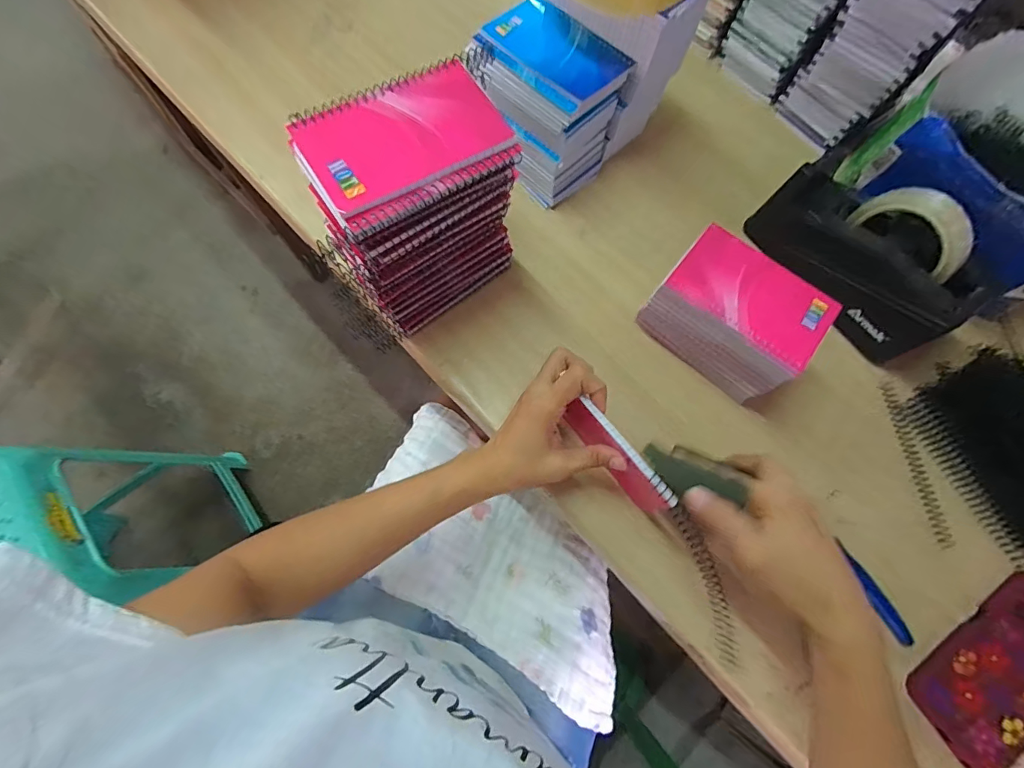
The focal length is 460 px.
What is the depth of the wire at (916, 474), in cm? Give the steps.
Edges: (885, 380), (947, 549)
True span ≈ 16.7 cm
Span in the image = √((947 - 885)² + (549 - 380)²) = 180 px
Depth = focal length × true span / span in the image = 460 × 16.7 / 180 = 42.7 cm
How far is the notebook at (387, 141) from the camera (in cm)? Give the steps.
Edges: (307, 179), (488, 97)
True span ≈ 13.2 cm
Span in the image = √((488 - 307)² + (179 - 97)²) = 199 px
Depth = focal length × true span / span in the image = 460 × 13.2 / 199 = 30.5 cm
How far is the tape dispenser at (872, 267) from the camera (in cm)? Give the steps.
Edges: (785, 181), (940, 337)
True span ≈ 20.8 cm
Span in the image = √((940 - 785)² + (337 - 181)²) = 220 px
Depth = focal length × true span / span in the image = 460 × 20.8 / 220 = 43.5 cm
